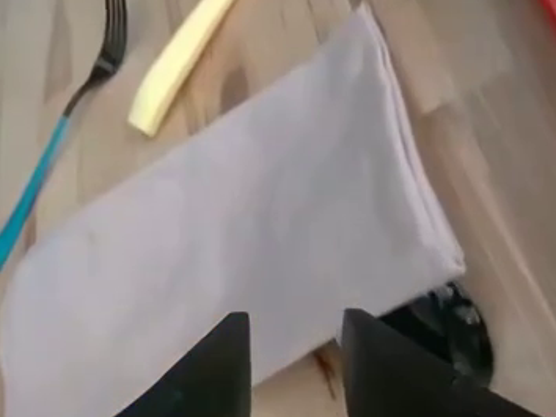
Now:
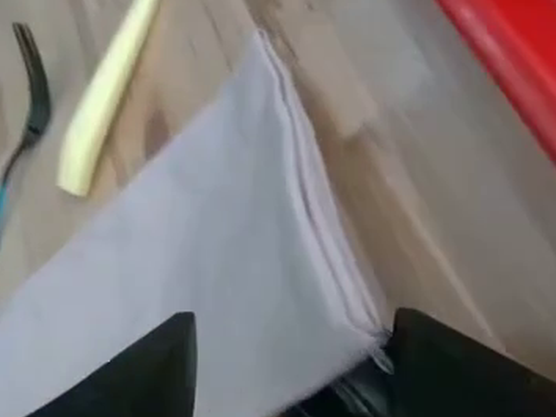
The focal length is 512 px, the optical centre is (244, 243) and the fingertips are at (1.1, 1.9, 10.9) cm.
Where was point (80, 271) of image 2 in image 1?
[143, 203]
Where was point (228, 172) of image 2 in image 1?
[314, 128]
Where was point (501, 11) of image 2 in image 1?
out of view
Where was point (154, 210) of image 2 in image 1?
[233, 152]
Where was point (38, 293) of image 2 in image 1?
[94, 220]
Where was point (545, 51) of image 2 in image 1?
out of view
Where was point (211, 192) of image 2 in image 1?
[299, 142]
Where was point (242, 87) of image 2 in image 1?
[338, 53]
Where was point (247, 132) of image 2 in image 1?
[341, 92]
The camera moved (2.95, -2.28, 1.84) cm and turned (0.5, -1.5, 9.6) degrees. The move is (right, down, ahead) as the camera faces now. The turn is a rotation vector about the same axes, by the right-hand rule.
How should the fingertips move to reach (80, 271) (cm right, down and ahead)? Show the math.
Same point in image 1: (143, 203)
Lens distortion: small
With the camera's turn undone = (143, 203) rotated by (-0.5, 1.5, -9.6) degrees = (152, 224)
Parallax in x = 152 − 80 = 72 px
Pixels from centre = 152 − 244 = -92 px
Depth = (focal length × move right − pixels from centre × move ahead) ÷ parallax = (512 × 2.95 − (-92) × 1.84) ÷ 72 = (1510.4 − (-169.28)) ÷ 72 = 1679.68 ÷ 72 = 23.3 cm
Right of the camera = (x − centre x) × depth ÷ focal length = (80 − 244) × 23.3 ÷ 512 = -7.5 cm
Down from the camera = (y − centre y) × depth ÷ focal length = (271 − 243) × 23.3 ÷ 512 = 1.3 cm
From the fingertips = (right, down, depth) − fingertips = (-7.5, 1.3, 23.3) − (1.1, 1.9, 10.9) = (-8.6, -0.6, 12.4) cm
If I closed now, would that point be between the fingertips? no
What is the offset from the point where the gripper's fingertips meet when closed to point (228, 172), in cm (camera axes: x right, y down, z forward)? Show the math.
Same point in image 1: (314, 128)
Lens distortion: small
With the camera's turn undone = (314, 128) rotated by (-0.5, 1.5, -9.6) degrees = (308, 121)
Parallax in x = 308 − 228 = 80 px
Pixels from centre = 308 − 244 = 64 px
Depth = (focal length × move right − pixels from centre × move ahead) ÷ parallax = (512 × 2.95 − 64 × 1.84) ÷ 80 = (1510.4 − 117.76) ÷ 80 = 1392.64 ÷ 80 = 17.4 cm
Right of the camera = (x − centre x) × depth ÷ focal length = (228 − 244) × 17.4 ÷ 512 = -0.5 cm
Down from the camera = (y − centre y) × depth ÷ focal length = (172 − 243) × 17.4 ÷ 512 = -2.4 cm
From the fingertips = (right, down, depth) − fingertips = (-0.5, -2.4, 17.4) − (1.1, 1.9, 10.9) = (-1.6, -4.3, 6.5) cm
If I closed now, would that point be between the fingertips? no
